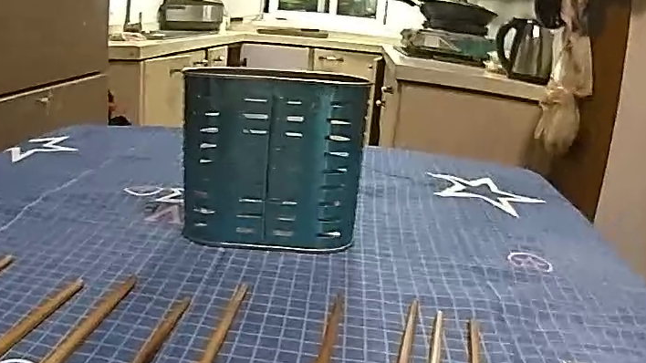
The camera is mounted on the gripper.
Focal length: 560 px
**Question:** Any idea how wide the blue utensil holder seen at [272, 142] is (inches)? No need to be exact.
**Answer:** Approx. 6 in.

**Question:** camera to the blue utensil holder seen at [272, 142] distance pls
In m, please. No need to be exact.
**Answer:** Approx. 0.43 m.

